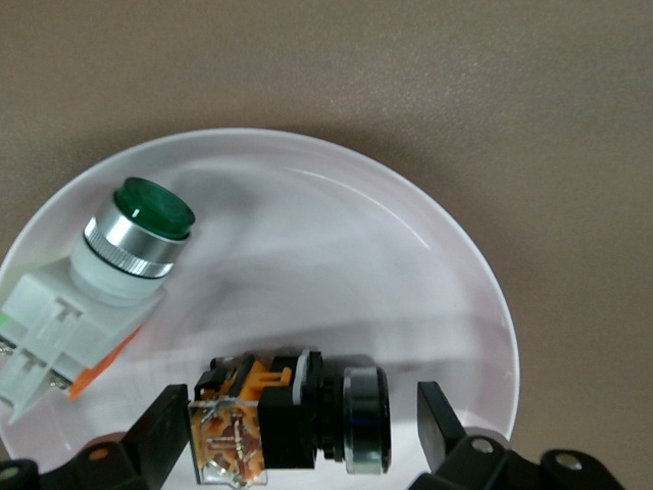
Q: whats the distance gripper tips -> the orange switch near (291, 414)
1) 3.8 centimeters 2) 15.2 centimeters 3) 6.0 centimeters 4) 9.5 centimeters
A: 1
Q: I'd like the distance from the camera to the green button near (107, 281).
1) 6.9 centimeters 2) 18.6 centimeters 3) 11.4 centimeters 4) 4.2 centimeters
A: 3
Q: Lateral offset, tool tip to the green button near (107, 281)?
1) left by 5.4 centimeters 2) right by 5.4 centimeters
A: 1
